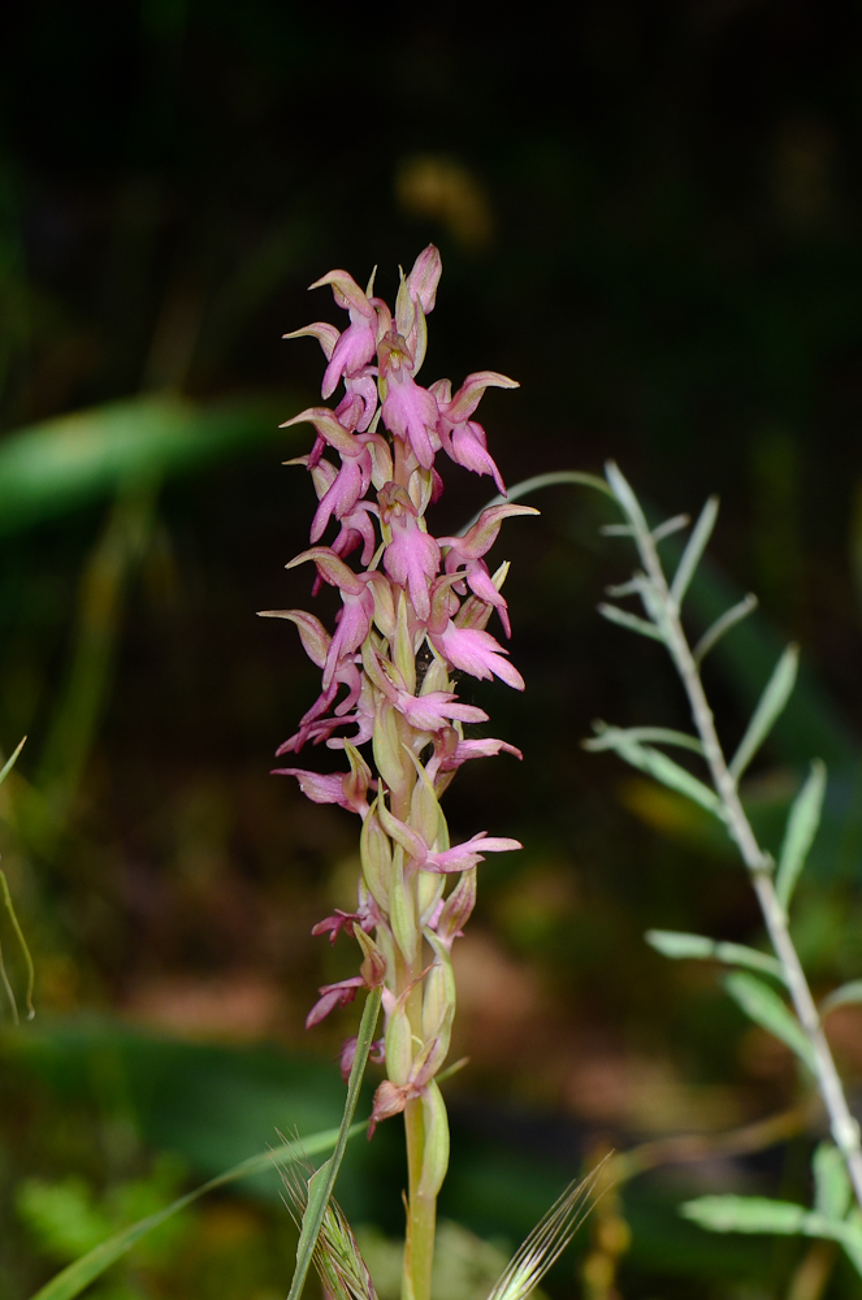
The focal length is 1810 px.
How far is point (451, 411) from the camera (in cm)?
21.9
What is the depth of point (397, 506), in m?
0.210
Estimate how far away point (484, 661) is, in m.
0.214
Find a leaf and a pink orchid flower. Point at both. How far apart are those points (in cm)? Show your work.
Leaf: pixel (536, 486), depth ≈ 26.4 cm
Pink orchid flower: pixel (407, 401), depth ≈ 21.0 cm
Offset across the image ≈ 1.9 cm
Depth offset = 26.4 - 21.0 = 5.4 cm
Straight-line distance = √(offset across the image² + depth offset²) = √(1.9² + 5.4²) = 5.7 cm
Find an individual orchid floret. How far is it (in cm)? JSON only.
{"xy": [350, 601], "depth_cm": 21.4}
